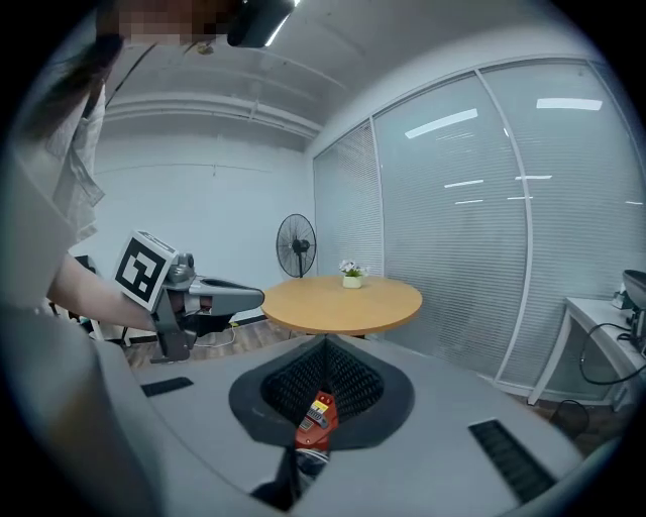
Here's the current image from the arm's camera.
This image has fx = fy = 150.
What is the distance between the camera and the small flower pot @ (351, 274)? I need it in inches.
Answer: 38.4 inches
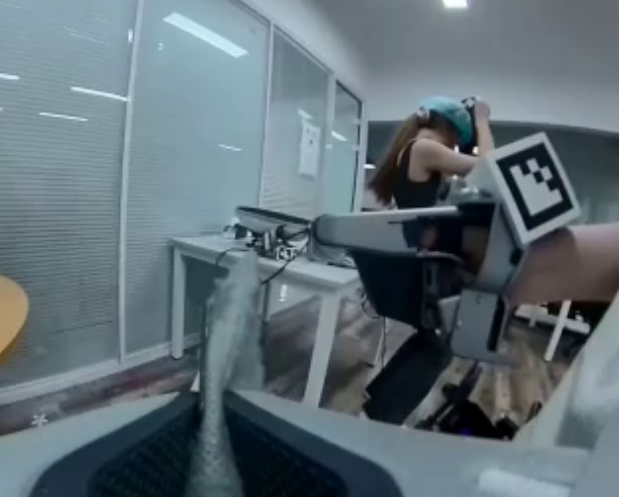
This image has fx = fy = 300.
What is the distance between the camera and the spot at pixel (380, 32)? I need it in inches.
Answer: 144.7 inches
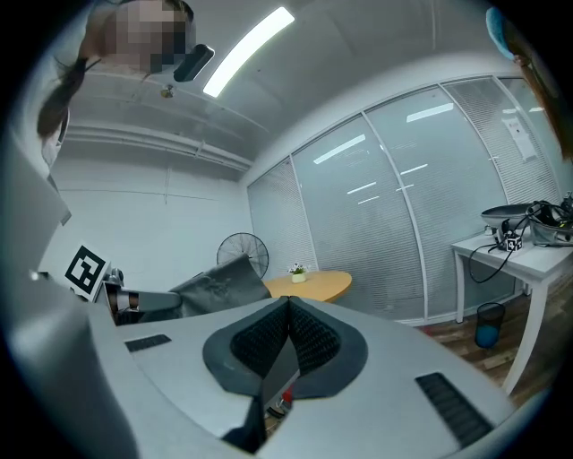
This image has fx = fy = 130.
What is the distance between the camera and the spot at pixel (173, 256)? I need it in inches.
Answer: 57.5 inches
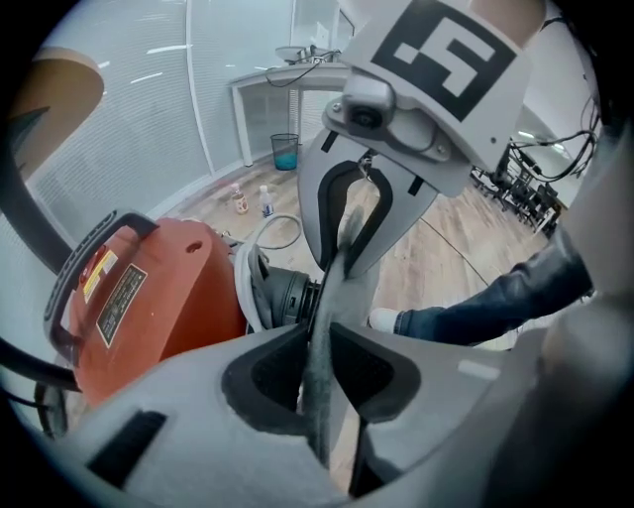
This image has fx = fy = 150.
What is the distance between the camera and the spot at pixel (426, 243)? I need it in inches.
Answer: 29.2 inches
